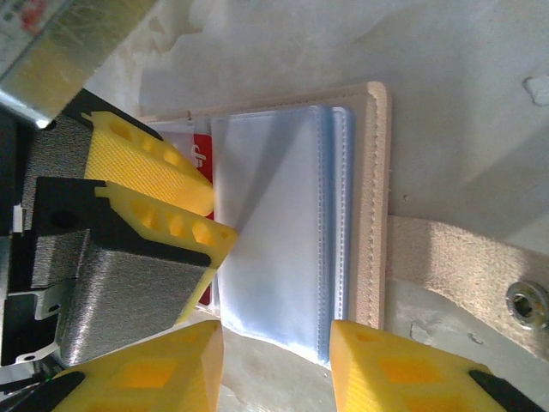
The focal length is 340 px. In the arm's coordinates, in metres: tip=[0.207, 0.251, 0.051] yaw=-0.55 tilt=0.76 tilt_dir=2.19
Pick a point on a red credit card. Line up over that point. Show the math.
Red credit card: pixel (202, 154)
Going straight down, the gripper lands at: (341, 296)
Offset right in the image: about -0.075 m
Offset up in the image: about 0.049 m
Image right, in the arm's axes = (cos(yaw), sin(yaw)) = (cos(-0.55), sin(-0.55)) = (0.853, -0.523)
Image up, in the arm's axes = (-sin(yaw), cos(yaw)) = (0.523, 0.853)
Move = offset right * image right + offset up * image up = -0.075 * (0.853, -0.523) + 0.049 * (0.523, 0.853) = (-0.038, 0.081) m
Target = tip + move = (0.207, 0.251) + (-0.038, 0.081) = (0.169, 0.332) m
Distance to move = sqrt((-0.038)^2 + 0.081^2) = 0.089 m
Lined up already (within 0.02 m)? 0.089 >= 0.02, so no
